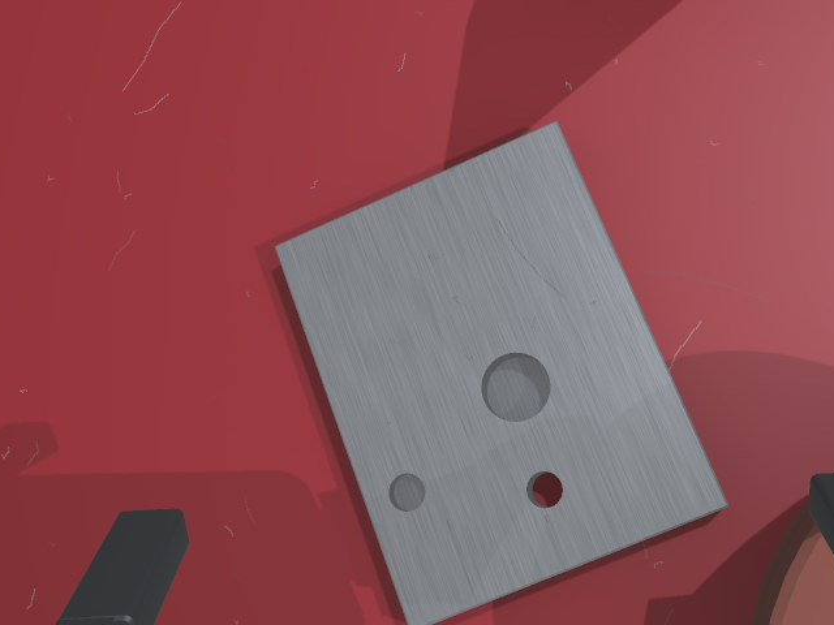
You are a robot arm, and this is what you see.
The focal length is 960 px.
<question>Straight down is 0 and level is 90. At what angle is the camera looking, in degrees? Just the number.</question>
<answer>18</answer>
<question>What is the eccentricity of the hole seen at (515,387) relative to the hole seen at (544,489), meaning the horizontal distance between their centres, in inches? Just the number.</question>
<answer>1.0</answer>
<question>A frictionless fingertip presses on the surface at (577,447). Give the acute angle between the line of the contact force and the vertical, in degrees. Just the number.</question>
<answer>0</answer>
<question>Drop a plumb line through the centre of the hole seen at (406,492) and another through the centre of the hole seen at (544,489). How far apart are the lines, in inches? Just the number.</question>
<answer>1.3</answer>
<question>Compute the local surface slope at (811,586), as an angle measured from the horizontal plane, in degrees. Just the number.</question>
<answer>0</answer>
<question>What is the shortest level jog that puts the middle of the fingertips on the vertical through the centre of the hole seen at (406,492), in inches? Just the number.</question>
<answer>1.2</answer>
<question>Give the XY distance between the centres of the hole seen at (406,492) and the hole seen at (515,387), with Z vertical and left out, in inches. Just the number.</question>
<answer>1.4</answer>
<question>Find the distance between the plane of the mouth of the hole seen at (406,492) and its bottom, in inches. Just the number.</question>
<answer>0.2</answer>
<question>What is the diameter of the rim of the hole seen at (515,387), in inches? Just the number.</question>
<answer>0.6</answer>
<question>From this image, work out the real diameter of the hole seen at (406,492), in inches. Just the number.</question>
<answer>0.3</answer>
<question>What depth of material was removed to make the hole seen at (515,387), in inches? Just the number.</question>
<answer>0.3</answer>
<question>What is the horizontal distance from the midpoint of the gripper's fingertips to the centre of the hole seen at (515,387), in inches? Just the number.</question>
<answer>1.1</answer>
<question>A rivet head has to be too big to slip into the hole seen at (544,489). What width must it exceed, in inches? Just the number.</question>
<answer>0.3</answer>
